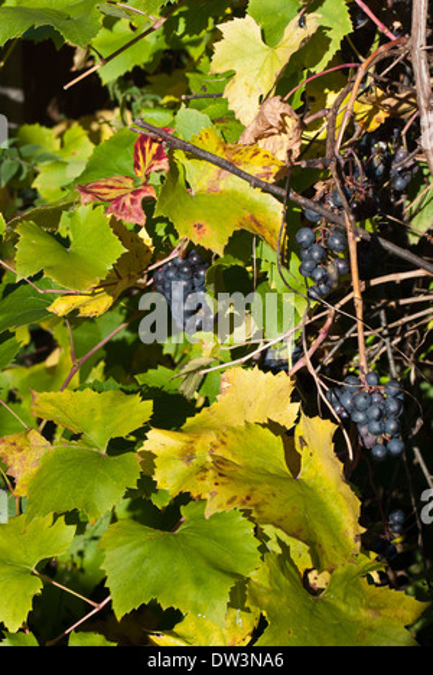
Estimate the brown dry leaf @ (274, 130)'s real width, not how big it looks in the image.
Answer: About 2.0 in.
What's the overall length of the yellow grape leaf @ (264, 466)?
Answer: About 6.3 in.
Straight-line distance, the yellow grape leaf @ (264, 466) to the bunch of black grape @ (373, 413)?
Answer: About 3.9 in.
